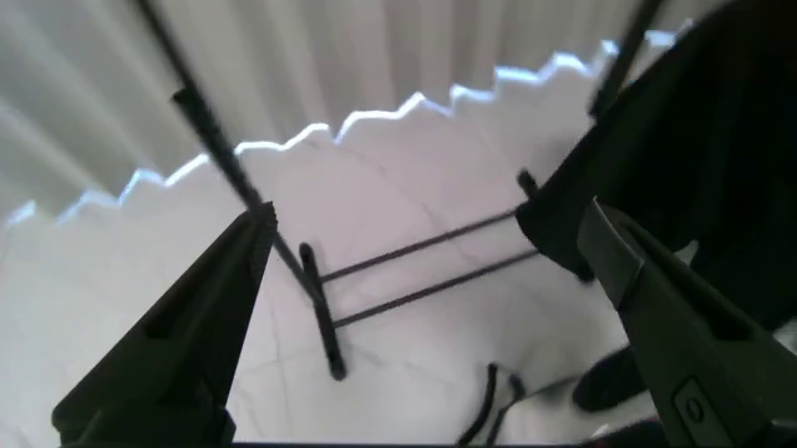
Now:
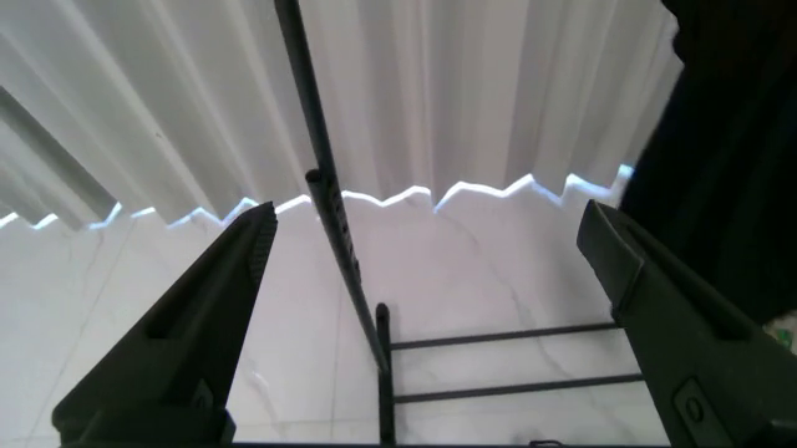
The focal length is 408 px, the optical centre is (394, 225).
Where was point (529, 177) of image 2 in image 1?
[419, 94]
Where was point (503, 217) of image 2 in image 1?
[402, 138]
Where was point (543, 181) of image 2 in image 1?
[432, 96]
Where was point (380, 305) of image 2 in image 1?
[302, 245]
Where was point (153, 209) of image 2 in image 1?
[34, 204]
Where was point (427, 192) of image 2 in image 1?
[325, 127]
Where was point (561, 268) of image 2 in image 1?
[462, 173]
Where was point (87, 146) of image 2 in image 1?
out of view
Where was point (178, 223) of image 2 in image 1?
[67, 213]
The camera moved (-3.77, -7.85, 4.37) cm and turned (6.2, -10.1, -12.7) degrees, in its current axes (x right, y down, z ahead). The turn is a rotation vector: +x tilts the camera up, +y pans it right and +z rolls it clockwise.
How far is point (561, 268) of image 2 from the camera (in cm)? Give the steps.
Match in image 1: (462, 173)
Lens distortion: small
Without the rotation = (462, 173) rotated by (-6.2, 10.1, 12.7) degrees = (543, 241)
Disparity in y = 241 − 268 = -27 px
Pixels from centre = 241 − 225 = 16 px
Depth = (focal length × move down − pixels from centre × move ahead) ÷ disparity = (408 × (-7.85) − 16 × 4.37) ÷ (-27) = (-3202.8 − 69.92) ÷ (-27) = -3272.72 ÷ (-27) = 121.2 cm
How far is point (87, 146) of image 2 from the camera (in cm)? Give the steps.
Match in image 1: out of view, so can't triangulate
Depth ≈ 117.6 cm
